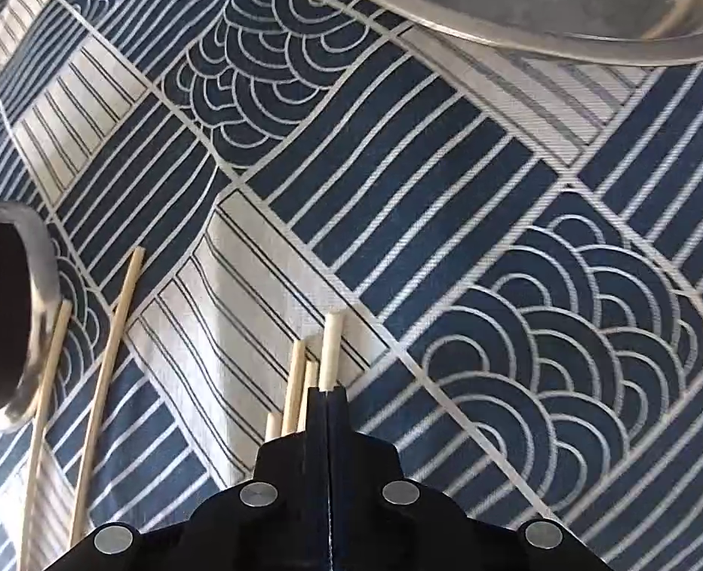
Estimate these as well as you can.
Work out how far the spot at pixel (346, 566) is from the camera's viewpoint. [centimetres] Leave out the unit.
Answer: 6.7
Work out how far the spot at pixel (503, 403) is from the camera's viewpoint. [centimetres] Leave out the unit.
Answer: 12.4
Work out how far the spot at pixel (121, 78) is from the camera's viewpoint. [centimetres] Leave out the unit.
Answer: 17.9
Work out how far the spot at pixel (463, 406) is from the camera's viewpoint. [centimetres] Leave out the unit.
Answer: 12.7
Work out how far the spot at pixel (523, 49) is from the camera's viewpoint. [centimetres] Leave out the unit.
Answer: 9.2
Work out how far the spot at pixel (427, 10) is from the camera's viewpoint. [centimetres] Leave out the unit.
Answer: 9.8
